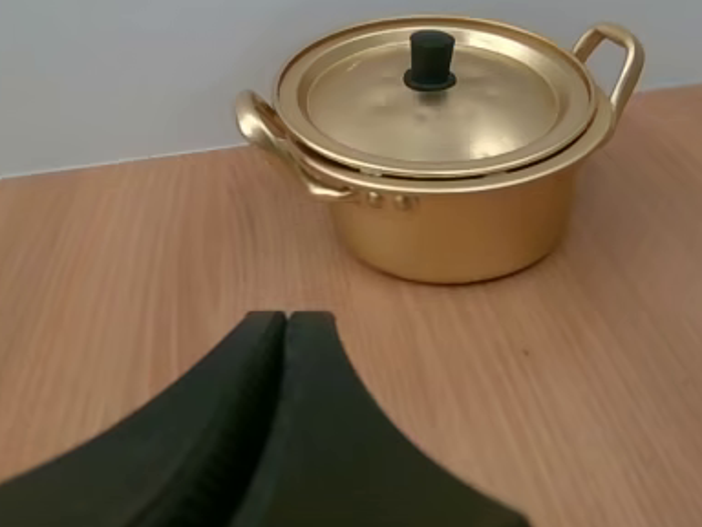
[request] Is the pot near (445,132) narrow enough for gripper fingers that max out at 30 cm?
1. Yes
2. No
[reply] 1
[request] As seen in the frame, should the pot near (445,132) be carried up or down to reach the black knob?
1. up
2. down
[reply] 1
